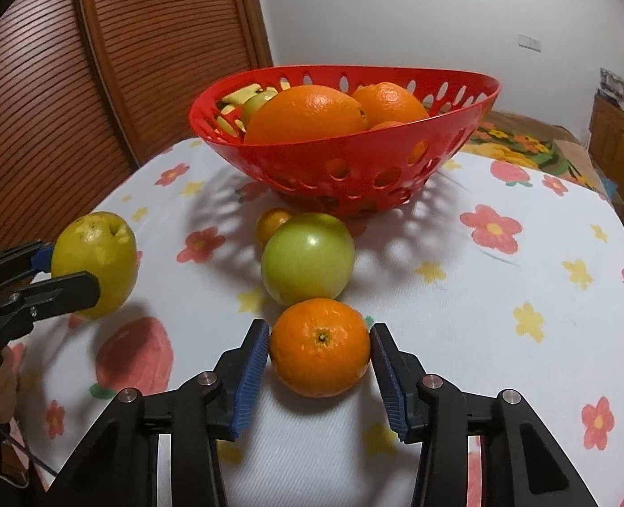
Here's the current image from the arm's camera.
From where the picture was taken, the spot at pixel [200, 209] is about 26.1 cm away.
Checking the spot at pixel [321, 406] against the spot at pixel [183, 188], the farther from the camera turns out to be the spot at pixel [183, 188].
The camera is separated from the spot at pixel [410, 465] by 9.3 cm.
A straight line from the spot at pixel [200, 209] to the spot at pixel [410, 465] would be 27.1 cm long.
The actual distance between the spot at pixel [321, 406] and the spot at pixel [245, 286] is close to 9.6 cm.
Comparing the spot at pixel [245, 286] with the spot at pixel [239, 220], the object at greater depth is the spot at pixel [239, 220].
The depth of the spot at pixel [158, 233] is 24.7 cm.
